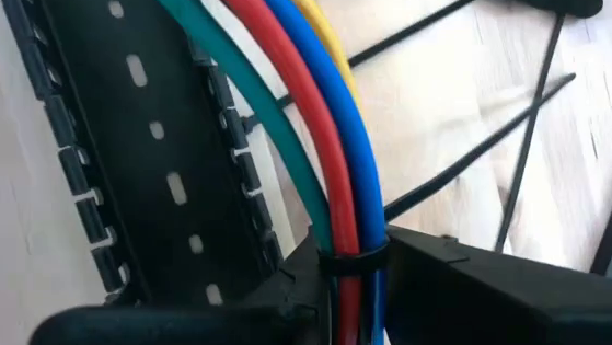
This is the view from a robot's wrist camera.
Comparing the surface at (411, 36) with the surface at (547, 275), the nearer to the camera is the surface at (547, 275).
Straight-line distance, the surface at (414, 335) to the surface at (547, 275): 3 centimetres.
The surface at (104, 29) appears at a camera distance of 14 centimetres.
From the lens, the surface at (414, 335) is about 7 centimetres away.
